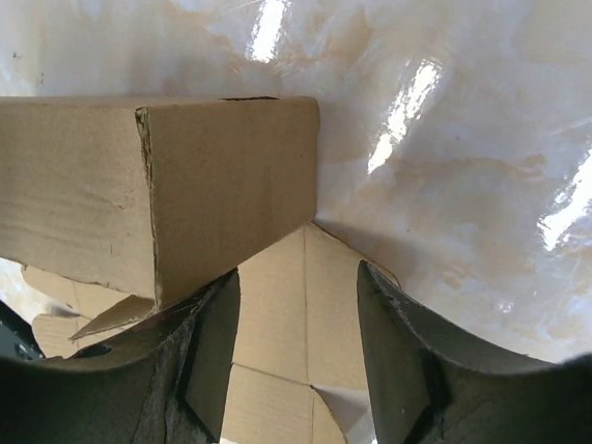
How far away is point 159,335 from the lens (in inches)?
3.30

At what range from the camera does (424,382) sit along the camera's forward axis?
0.221 ft

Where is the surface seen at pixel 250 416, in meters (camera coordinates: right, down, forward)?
(-0.026, 0.110, 0.230)

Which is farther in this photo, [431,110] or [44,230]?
[431,110]

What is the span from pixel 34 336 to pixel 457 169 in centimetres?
31.3

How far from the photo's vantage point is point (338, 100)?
15.8 cm

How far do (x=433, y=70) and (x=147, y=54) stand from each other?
13.2 centimetres

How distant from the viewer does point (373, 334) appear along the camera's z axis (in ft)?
0.369

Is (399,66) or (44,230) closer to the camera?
(44,230)

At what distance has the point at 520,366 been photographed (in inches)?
2.42

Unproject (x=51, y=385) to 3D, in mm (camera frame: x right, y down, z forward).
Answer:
(-25, 17, 42)

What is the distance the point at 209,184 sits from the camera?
112 millimetres

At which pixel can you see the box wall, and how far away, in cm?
[186, 184], 10.4 cm

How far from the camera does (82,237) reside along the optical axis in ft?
0.358

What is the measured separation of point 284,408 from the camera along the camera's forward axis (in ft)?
0.711

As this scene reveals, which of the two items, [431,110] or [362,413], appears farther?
[362,413]

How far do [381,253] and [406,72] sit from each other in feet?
0.235

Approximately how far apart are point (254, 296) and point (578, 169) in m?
0.145
